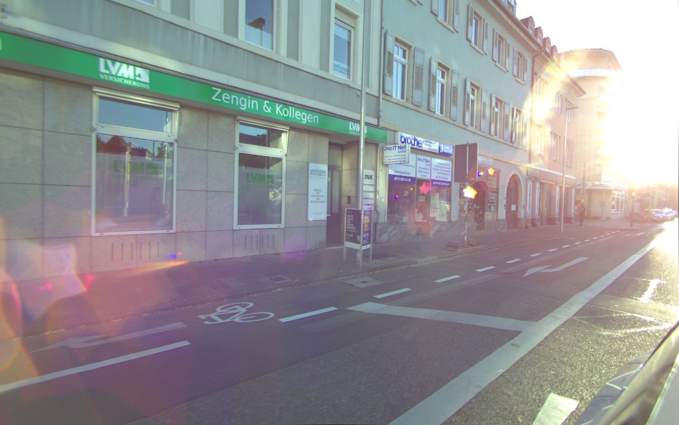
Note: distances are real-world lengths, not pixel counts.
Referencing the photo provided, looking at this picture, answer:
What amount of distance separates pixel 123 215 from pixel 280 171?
151 inches

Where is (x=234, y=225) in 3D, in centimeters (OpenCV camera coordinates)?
(-236, 37, 827)

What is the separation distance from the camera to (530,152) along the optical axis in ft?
73.1

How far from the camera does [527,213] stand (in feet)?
72.8

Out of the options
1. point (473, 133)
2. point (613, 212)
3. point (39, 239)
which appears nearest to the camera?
point (39, 239)

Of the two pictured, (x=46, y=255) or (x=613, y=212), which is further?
(x=613, y=212)

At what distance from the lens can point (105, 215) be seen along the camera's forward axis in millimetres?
6519

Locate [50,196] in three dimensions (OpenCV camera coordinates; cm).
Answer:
(-480, -20, 593)

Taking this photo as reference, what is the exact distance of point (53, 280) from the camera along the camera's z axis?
5.74 metres

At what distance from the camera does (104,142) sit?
1277 centimetres

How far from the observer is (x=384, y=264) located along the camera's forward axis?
26.6 feet

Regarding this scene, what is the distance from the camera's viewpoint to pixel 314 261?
8.23 m

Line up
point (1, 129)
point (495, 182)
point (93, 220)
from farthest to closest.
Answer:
point (495, 182) > point (93, 220) > point (1, 129)

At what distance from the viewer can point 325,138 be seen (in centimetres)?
1021

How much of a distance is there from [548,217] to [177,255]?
86.0ft

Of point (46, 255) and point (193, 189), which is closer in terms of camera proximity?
point (46, 255)

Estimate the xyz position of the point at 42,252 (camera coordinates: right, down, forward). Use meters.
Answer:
(-4.89, 0.71, 5.88)

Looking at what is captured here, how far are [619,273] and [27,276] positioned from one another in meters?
11.8

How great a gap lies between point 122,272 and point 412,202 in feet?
36.4

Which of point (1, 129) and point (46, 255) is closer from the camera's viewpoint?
point (1, 129)

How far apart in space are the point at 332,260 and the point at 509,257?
5.69 metres

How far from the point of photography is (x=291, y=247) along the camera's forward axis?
9.51 m

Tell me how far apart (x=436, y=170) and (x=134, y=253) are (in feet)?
37.8
